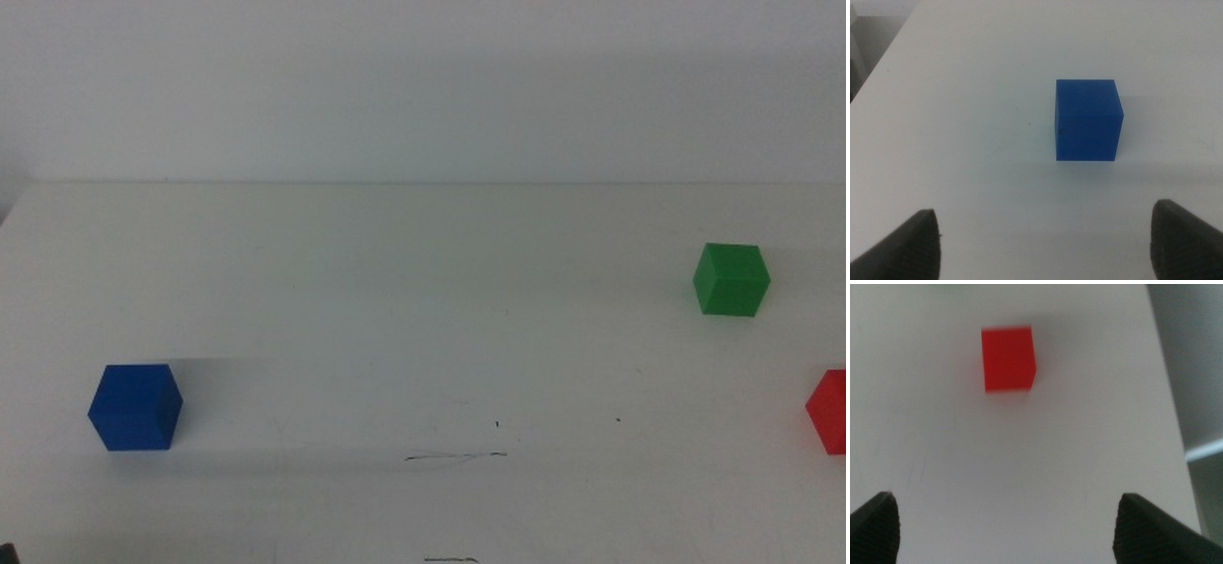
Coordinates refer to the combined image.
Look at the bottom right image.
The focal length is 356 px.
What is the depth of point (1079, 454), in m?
0.36
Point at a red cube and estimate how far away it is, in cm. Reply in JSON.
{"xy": [1008, 358], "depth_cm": 33.7}
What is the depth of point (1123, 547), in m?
0.11
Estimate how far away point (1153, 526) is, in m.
0.10
